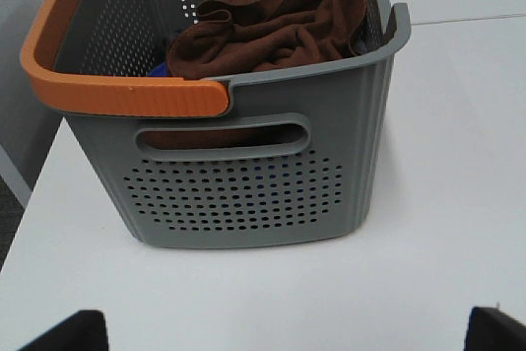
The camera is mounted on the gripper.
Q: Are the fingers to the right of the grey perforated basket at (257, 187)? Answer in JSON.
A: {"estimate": true}
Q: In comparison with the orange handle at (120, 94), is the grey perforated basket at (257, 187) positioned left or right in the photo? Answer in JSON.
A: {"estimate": "right"}
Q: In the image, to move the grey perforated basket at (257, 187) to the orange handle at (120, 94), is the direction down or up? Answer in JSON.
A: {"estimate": "up"}
